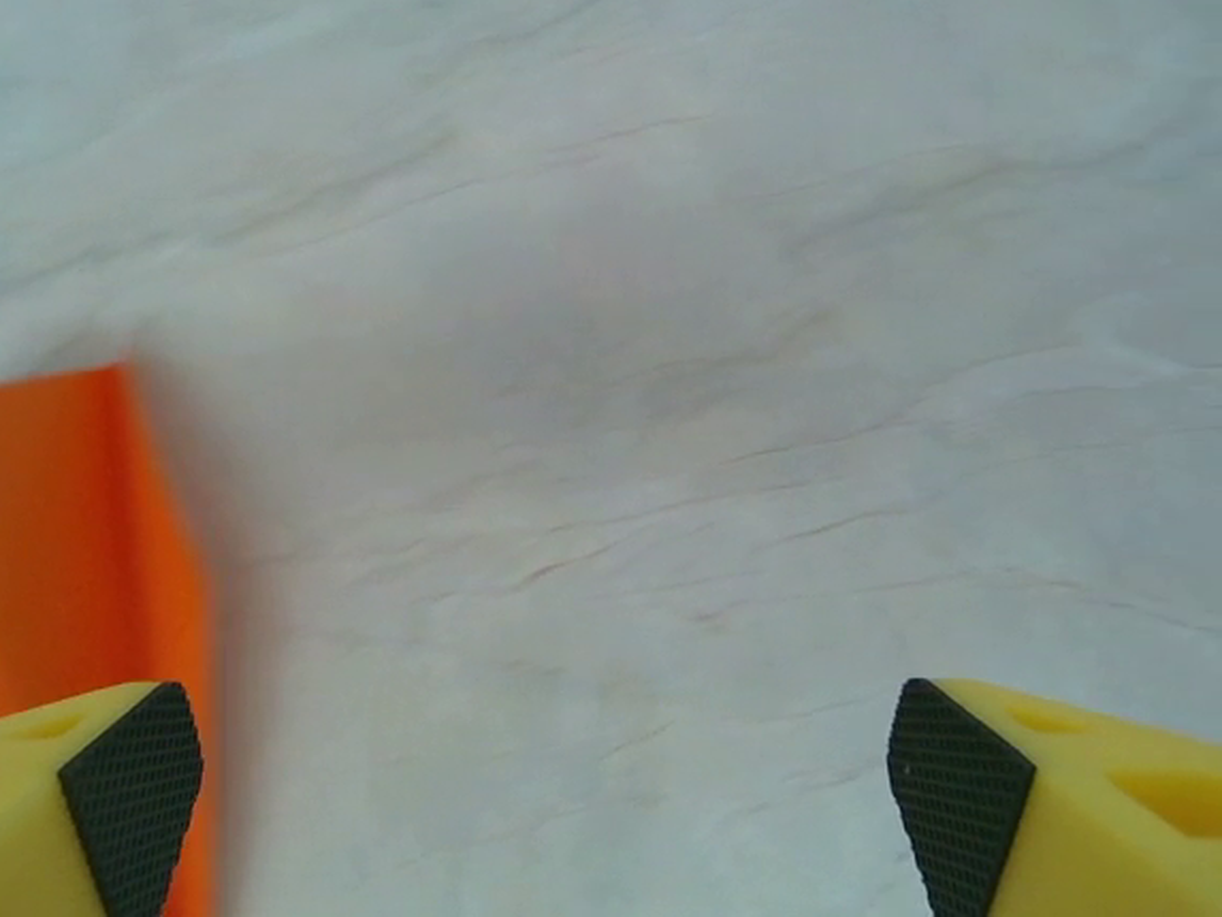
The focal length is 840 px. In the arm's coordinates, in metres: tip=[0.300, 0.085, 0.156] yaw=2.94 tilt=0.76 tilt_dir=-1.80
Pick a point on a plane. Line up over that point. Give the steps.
Plane: at (18, 555)
Spot straight below the gripper: (527, 693)
Gap right in the image ≈ -0.146 m
Gap up in the image ≈ 0.039 m
Image right, in the arm's axes = (cos(yaw), sin(yaw)) = (cos(2.94), sin(2.94)) = (-0.980, 0.200)
Image up, in the arm's axes = (-sin(yaw), cos(yaw)) = (-0.200, -0.980)
Move = gap right × image right + gap up × image up = -0.146 × (-0.980, 0.200) + 0.039 × (-0.200, -0.980) = (0.135, -0.067) m
Goal = tip + move = (0.300, 0.085) + (0.135, -0.067) = (0.435, 0.018) m
Distance to move = √(0.135² + (-0.067)²) = 0.151 m
Lined up before moving (within 0.02 m)? 0.151 ≥ 0.02, so no
